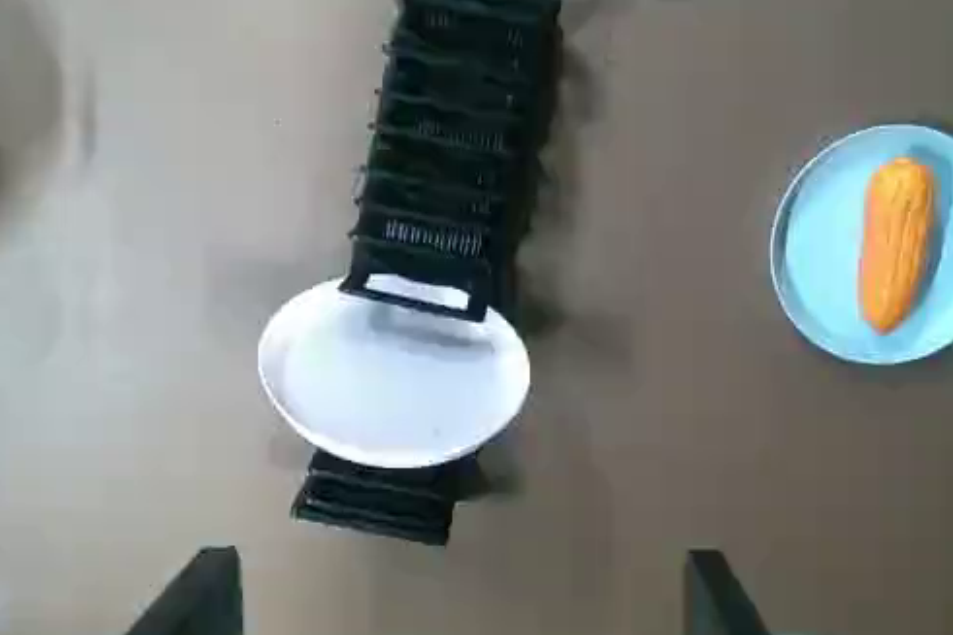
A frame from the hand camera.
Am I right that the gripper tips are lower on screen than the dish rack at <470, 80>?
yes
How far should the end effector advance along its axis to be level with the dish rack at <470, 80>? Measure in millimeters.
414 mm
